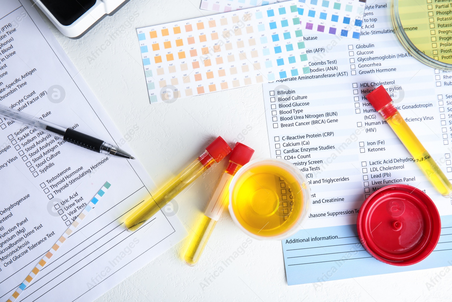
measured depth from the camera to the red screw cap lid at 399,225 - 275mm.
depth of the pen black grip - 272mm.
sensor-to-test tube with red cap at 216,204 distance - 279mm.
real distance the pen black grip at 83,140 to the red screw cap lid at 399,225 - 256mm.
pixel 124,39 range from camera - 285mm.
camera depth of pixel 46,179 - 277mm.
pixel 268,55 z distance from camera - 288mm.
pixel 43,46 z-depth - 279mm.
